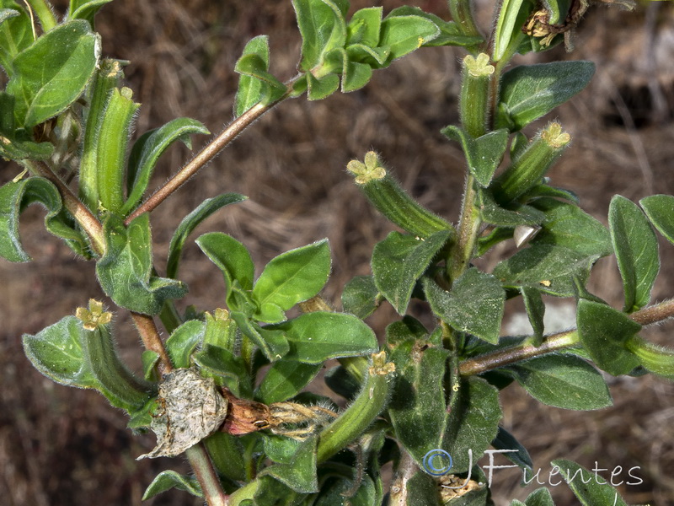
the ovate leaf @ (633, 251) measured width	9 millimetres
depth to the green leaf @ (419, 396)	250 millimetres
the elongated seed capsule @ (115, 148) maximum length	27 millimetres
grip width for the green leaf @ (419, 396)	12 millimetres
